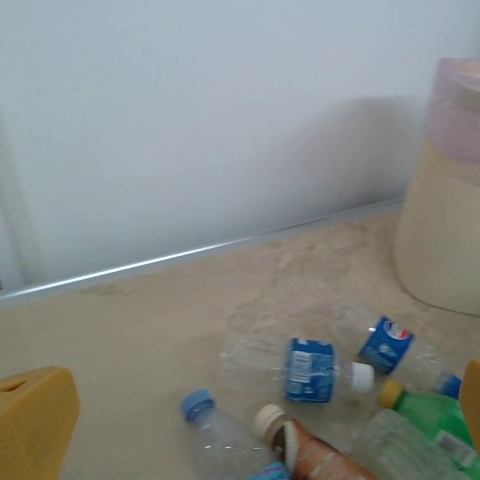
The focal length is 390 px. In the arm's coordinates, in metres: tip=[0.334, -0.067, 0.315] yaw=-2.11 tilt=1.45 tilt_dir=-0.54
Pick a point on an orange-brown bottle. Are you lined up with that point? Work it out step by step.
Orange-brown bottle: at (308, 457)
Going straight down, the gripper lands: below the picture
Offset right in the picture ≈ 0.059 m
Offset up in the picture ≈ 0.118 m
Picture right, in the arm's axes = (cos(yaw), sin(yaw)) = (cos(-2.11), sin(-2.11)) = (-0.513, -0.858)
Picture up, in the arm's axes = (-sin(yaw), cos(yaw)) = (0.858, -0.513)
Move = offset right × picture right + offset up × picture up = 0.059 × (-0.513, -0.858) + 0.118 × (0.858, -0.513) = (0.071, -0.111) m
New position = tip + move = (0.334, -0.067) + (0.071, -0.111) = (0.405, -0.178) m
Length of the move = √(0.071² + (-0.111)²) = 0.132 m
Lined up (within 0.02 m)? 0.132 ≥ 0.02, so no
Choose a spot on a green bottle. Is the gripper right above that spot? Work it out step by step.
Green bottle: at (435, 414)
Going straight down, the gripper lands: below the picture
Offset right in the picture ≈ 0.183 m
Offset up in the picture ≈ 0.160 m
Picture right, in the arm's axes = (cos(yaw), sin(yaw)) = (cos(-2.11), sin(-2.11)) = (-0.513, -0.858)
Picture up, in the arm's axes = (-sin(yaw), cos(yaw)) = (0.858, -0.513)
Move = offset right × picture right + offset up × picture up = 0.183 × (-0.513, -0.858) + 0.160 × (0.858, -0.513) = (0.043, -0.239) m
New position = tip + move = (0.334, -0.067) + (0.043, -0.239) = (0.377, -0.306) m
Length of the move = √(0.043² + (-0.239)²) = 0.243 m
Lined up (within 0.02 m)? 0.243 ≥ 0.02, so no
